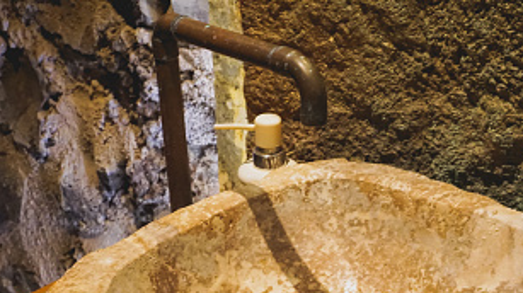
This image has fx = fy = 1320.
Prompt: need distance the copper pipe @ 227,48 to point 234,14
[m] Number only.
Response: 0.21

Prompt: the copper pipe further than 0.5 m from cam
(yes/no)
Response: Yes

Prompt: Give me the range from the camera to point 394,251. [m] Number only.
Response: 1.27

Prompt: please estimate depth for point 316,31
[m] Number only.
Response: 1.30

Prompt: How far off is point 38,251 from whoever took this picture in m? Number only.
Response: 1.50

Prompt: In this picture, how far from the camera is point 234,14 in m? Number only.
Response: 1.35

